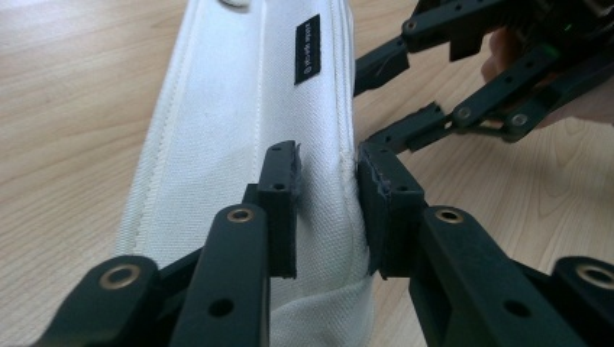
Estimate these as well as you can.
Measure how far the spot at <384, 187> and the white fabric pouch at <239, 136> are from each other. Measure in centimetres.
11.6 cm
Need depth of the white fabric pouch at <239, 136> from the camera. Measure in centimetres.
18.0 cm
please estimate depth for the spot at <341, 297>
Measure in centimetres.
9.3 cm
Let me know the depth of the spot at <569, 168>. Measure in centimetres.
27.1 cm
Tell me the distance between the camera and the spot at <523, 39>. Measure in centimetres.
16.1 cm
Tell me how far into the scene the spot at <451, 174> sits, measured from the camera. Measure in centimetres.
22.6 cm
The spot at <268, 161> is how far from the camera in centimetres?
9.7 cm
